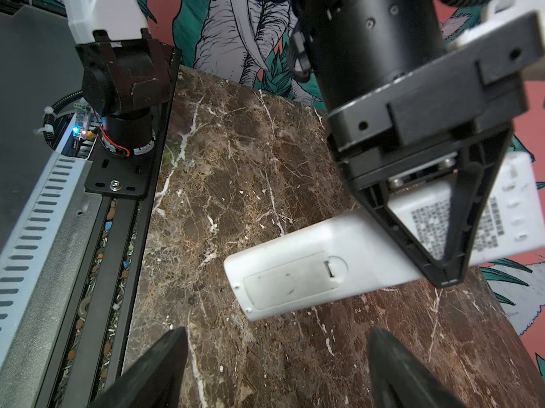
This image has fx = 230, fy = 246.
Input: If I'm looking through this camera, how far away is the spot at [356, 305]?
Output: 36 cm
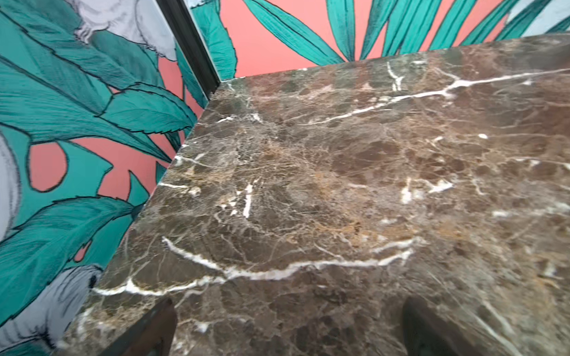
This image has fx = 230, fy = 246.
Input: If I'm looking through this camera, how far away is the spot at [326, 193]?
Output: 22 cm
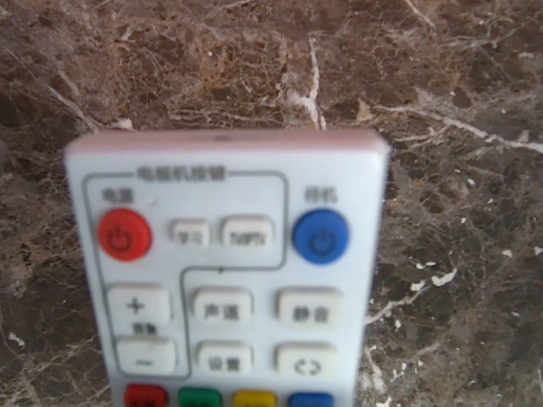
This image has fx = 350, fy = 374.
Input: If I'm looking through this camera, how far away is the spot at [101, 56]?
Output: 21 cm
